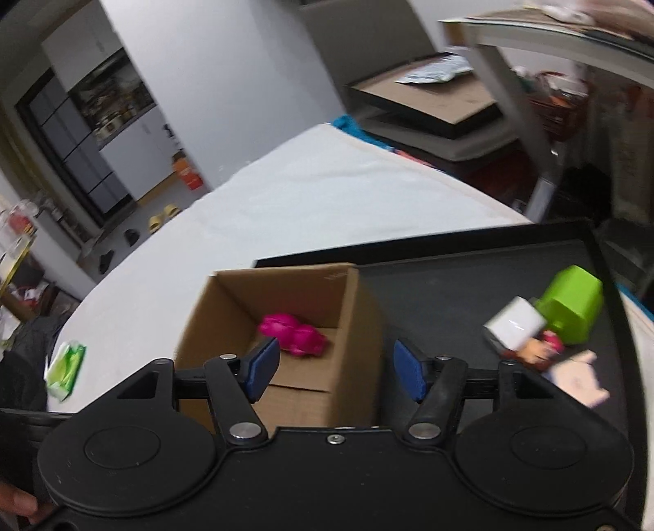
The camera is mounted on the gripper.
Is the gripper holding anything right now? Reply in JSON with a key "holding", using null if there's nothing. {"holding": null}
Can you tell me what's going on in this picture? A black gripper with blue-tipped fingers faces a white-covered table holding an open cardboard box with a pink object inside and a black tray with a few small items, with a room and doorway behind.
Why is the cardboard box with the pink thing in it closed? It isn't closed; its top is open.
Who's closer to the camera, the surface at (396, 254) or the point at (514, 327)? the point at (514, 327)
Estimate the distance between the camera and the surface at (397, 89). 622 millimeters
